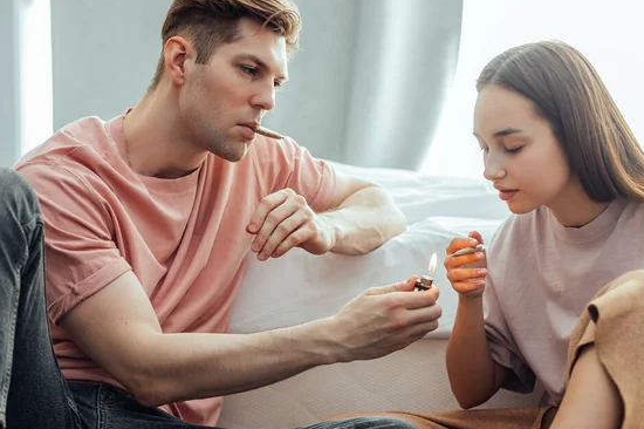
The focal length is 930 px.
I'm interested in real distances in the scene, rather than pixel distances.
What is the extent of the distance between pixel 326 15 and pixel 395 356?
186 cm

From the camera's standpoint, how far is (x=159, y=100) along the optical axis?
1.61 meters

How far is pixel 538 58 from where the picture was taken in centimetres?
147

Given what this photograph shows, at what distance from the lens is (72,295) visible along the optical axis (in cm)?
131

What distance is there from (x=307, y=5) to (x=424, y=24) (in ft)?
1.36

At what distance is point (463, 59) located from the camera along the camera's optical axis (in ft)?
10.4

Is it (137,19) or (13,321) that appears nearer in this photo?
(13,321)

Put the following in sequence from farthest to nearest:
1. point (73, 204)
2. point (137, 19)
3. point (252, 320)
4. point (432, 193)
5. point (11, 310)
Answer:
point (137, 19)
point (432, 193)
point (252, 320)
point (73, 204)
point (11, 310)

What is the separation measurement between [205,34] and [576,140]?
63 cm

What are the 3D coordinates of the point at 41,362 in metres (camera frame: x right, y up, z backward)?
(-0.36, -0.19, -1.20)

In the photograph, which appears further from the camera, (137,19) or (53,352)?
(137,19)

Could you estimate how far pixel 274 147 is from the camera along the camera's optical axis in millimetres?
1736

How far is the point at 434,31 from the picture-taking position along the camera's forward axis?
10.3ft

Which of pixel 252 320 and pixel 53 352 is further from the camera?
pixel 252 320

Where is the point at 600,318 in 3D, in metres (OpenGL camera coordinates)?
(0.34, -0.13, -1.15)

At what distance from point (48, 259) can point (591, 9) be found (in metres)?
2.22

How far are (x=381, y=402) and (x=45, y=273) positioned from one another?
0.69 m

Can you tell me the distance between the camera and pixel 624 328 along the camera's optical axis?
114 cm

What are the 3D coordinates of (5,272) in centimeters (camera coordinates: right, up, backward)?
(-37, -7, -110)

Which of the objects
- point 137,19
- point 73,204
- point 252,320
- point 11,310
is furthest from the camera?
point 137,19

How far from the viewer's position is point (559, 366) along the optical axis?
4.97ft

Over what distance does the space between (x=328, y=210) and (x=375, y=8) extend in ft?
5.05

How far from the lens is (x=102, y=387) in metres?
1.38
